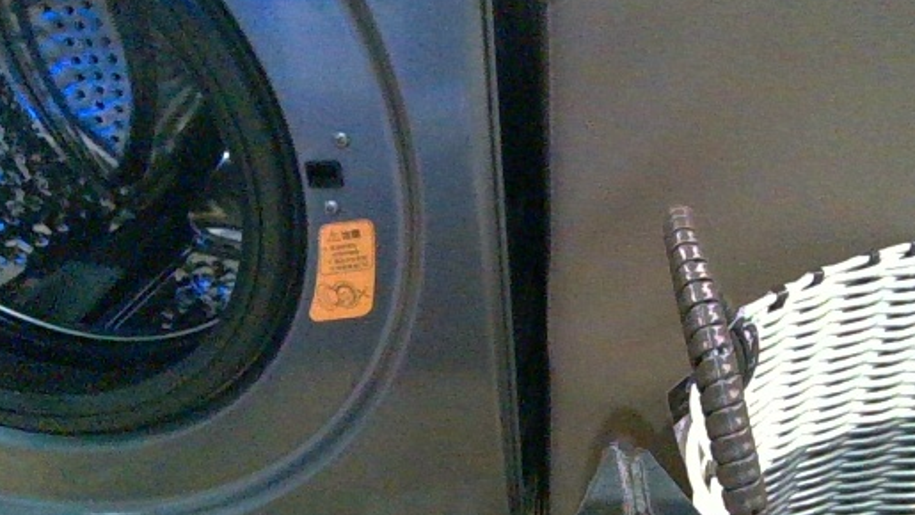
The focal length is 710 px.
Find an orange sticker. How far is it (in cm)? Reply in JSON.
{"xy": [347, 245], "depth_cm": 38.8}
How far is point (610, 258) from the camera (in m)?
0.406
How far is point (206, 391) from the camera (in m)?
0.455
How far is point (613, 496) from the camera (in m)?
0.088
